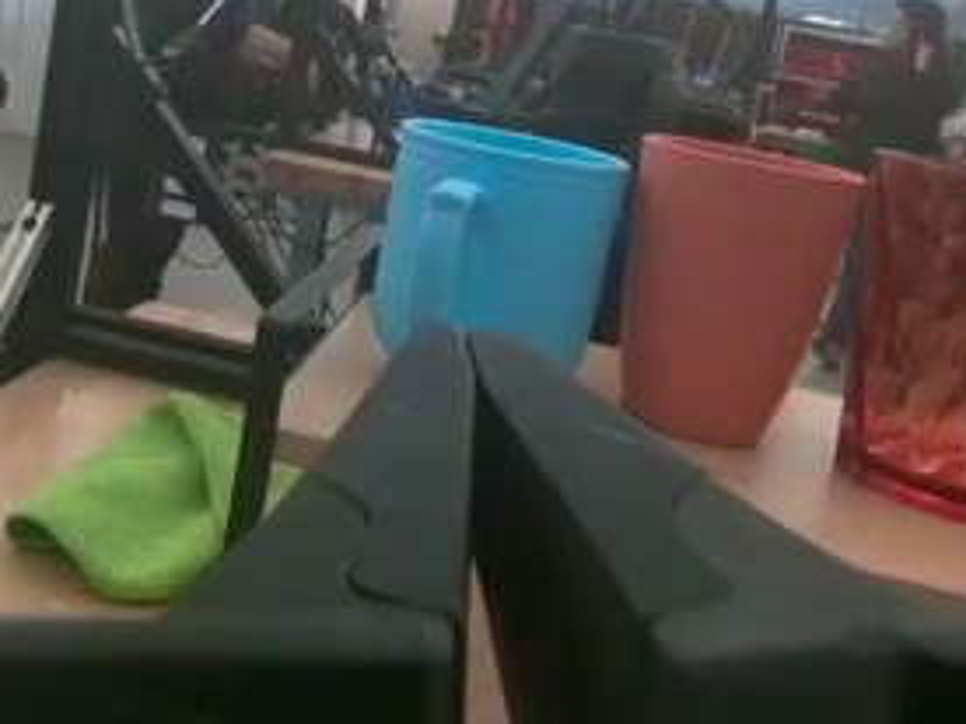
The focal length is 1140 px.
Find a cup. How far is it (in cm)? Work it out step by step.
Location: (743, 211)
Endpoints: (695, 437), (757, 150)
Span in the image = sqrt((757 - 695)^2 + (437 - 150)^2) = 294 px
Actual span: about 10.7 cm
Depth = focal length * actual span / span in the image = 1140 * 10.7 / 294 = 41.5 cm
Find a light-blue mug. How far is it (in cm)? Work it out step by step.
Location: (502, 218)
Endpoints: (387, 230), (605, 267)
Span in the image = sqrt((605 - 387)^2 + (267 - 230)^2) = 221 px
Actual span: about 7.8 cm
Depth = focal length * actual span / span in the image = 1140 * 7.8 / 221 = 40.2 cm
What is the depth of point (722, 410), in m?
0.415
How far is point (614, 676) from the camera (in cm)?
6.2
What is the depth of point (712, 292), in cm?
40.6
